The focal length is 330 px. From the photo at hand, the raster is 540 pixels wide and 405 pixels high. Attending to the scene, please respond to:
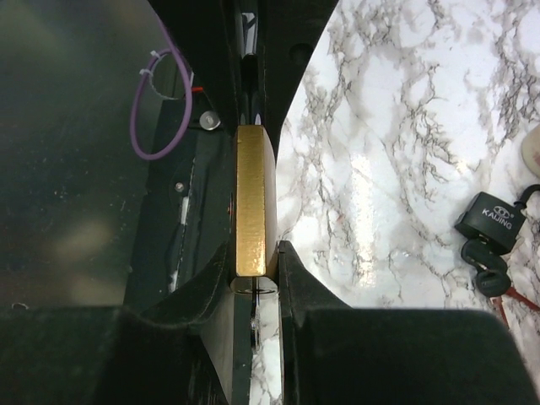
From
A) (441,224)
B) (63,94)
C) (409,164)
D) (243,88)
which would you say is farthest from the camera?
(63,94)

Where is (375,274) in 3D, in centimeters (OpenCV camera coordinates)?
(11.6, 7.9, 37.0)

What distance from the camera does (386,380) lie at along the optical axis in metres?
0.03

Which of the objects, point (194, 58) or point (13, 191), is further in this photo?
point (13, 191)

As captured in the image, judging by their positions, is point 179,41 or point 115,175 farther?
point 115,175

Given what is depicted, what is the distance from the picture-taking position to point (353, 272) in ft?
1.23

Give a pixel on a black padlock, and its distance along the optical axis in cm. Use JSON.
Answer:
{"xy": [494, 221], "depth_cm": 34.6}

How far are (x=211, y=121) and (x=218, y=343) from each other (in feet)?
1.29

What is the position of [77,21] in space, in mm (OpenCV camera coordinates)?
(-330, -309, 553)

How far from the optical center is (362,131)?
0.43m

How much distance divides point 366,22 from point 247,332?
457 mm

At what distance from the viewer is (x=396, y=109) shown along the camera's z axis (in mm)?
431

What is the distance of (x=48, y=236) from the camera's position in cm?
43.2

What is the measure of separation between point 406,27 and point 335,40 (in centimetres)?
10.2

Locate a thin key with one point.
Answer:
(256,308)

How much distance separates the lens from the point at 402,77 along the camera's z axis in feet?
1.46

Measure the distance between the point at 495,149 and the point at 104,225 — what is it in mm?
500

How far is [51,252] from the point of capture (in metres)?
0.42

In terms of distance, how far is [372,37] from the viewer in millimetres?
472
